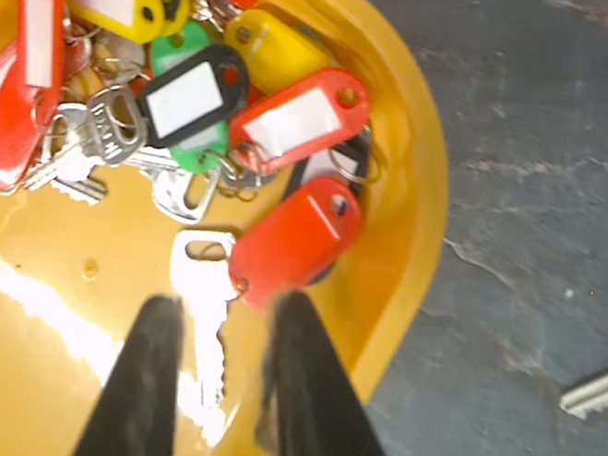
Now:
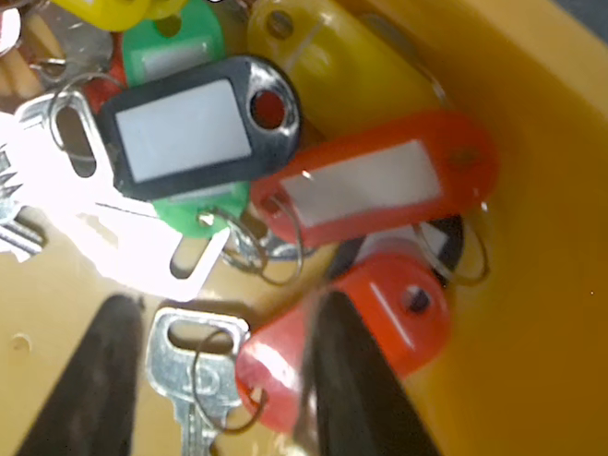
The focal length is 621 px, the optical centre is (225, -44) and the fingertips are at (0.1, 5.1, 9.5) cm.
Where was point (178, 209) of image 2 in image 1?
[187, 156]
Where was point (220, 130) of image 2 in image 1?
[204, 93]
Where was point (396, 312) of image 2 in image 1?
[327, 216]
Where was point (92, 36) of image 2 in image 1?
[132, 49]
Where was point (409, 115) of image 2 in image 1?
[312, 75]
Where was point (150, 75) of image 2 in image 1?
[166, 70]
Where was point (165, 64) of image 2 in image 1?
[175, 63]
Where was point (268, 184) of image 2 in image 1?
[237, 130]
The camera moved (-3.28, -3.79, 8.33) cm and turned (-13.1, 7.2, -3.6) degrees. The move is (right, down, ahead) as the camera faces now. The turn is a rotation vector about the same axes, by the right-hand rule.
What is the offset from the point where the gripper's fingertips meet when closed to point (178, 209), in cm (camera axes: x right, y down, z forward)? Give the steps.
In image 1: (187, 156)
Lens distortion: small
Without the rotation = (187, 156) rotated by (13.1, -7.2, 3.6) degrees = (103, 4)
Parallax in y = 4 - 209 = -205 px
Pixels from centre = 4 - (-44) = 48 px
Depth = (focal length * move down - pixels from centre * move ahead) / parallax = (621 * (-3.79) - 48 * 8.33) / (-205) = (-2353.59 - 399.84) / (-205) = -2753.43 / (-205) = 13.4 cm
Right of the camera ≈ -1.0 cm
Down from the camera ≈ 5.1 cm
Offset = (right, down, depth) - fingertips = (-1.0, 5.1, 13.4) - (0.1, 5.1, 9.5) = (-1.1, 0.0, 3.9) cm
Between the fingers? no
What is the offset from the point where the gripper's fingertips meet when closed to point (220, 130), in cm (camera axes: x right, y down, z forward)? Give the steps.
In image 1: (204, 93)
Lens distortion: small
Without the rotation = (204, 93) rotated by (13.1, -7.2, 3.6) degrees = (122, -54)
Parallax in y = -54 - 130 = -184 px
Pixels from centre = -54 - (-44) = -10 px
Depth = (focal length * move down - pixels from centre * move ahead) / parallax = (621 * (-3.79) - (-10) * 8.33) / (-184) = (-2353.59 - (-83.3)) / (-184) = -2270.29 / (-184) = 12.3 cm
Right of the camera ≈ -0.1 cm
Down from the camera ≈ 3.2 cm
Offset = (right, down, depth) - fingertips = (-0.1, 3.2, 12.3) - (0.1, 5.1, 9.5) = (-0.2, -1.9, 2.8) cm
Between the fingers? no
